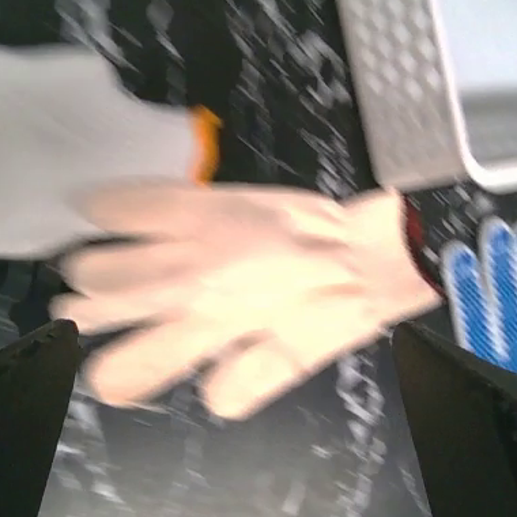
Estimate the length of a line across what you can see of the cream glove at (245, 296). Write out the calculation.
Real span ≈ 12.5 cm
Opposite edges: (240, 417), (250, 186)
Span in the image = √((250 - 240)² + (417 - 186)²) = 231 px
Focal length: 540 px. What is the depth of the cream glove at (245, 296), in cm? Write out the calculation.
Depth = focal length · real span / span in the image = 540 · 12.5 / 231 = 29.2 cm
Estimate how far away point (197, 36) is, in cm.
28.9
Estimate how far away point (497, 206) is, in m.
0.358
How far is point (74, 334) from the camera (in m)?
0.145
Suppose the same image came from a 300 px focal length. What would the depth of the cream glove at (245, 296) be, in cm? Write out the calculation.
Depth = focal length · real span / span in the image = 300 · 12.5 / 231 = 16.2 cm
